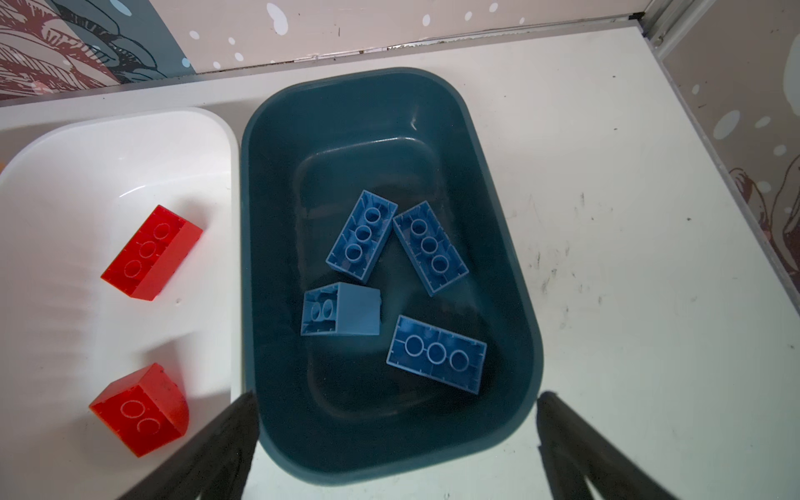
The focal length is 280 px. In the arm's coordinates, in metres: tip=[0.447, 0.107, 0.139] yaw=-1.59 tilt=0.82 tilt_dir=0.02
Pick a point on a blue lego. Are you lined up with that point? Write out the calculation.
Blue lego: at (429, 351)
Going straight down, the gripper lands at: (404, 379)
Error right in the picture ≈ 0.018 m
Error up in the picture ≈ 0.018 m
Picture right, in the arm's axes = (cos(yaw), sin(yaw)) = (cos(-1.59), sin(-1.59)) = (-0.019, -1.000)
Picture up, in the arm's axes = (-sin(yaw), cos(yaw)) = (1.000, -0.019)
Move = error right × picture right + error up × picture up = 0.018 × (-0.019, -1.000) + 0.018 × (1.000, -0.019) = (0.018, -0.018) m
Target = tip + move = (0.447, 0.107) + (0.018, -0.018) = (0.465, 0.089) m
Distance to move = √(0.018² + (-0.018)²) = 0.025 m
Lined up (within 0.02 m)? 0.025 ≥ 0.02, so no
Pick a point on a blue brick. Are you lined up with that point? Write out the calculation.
Blue brick: at (440, 266)
Going straight down, the gripper lands at: (404, 379)
Error right in the picture ≈ 0.029 m
Error up in the picture ≈ 0.077 m
Picture right, in the arm's axes = (cos(yaw), sin(yaw)) = (cos(-1.59), sin(-1.59)) = (-0.019, -1.000)
Picture up, in the arm's axes = (-sin(yaw), cos(yaw)) = (1.000, -0.019)
Move = error right × picture right + error up × picture up = 0.029 × (-0.019, -1.000) + 0.077 × (1.000, -0.019) = (0.076, -0.030) m
Target = tip + move = (0.447, 0.107) + (0.076, -0.030) = (0.523, 0.077) m
Distance to move = √(0.076² + (-0.030)²) = 0.082 m
Lined up (within 0.02 m)? 0.082 ≥ 0.02, so no
